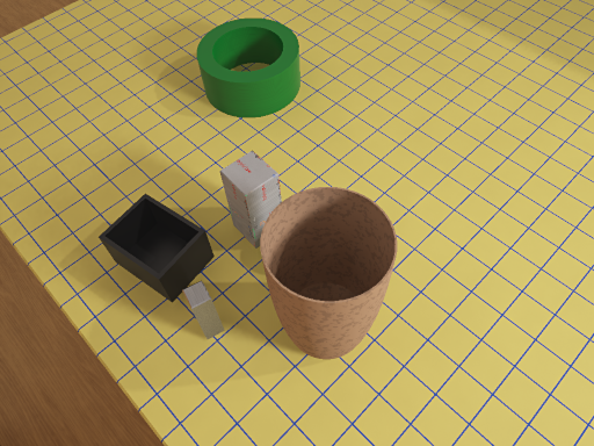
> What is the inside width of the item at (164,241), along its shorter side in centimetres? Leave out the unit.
4.7
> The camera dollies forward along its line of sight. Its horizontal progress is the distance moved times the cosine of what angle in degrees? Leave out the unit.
56
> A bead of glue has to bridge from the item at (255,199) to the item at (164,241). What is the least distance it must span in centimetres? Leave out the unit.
3.2
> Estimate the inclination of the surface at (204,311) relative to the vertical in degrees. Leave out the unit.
0
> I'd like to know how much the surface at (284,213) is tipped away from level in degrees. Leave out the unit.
90
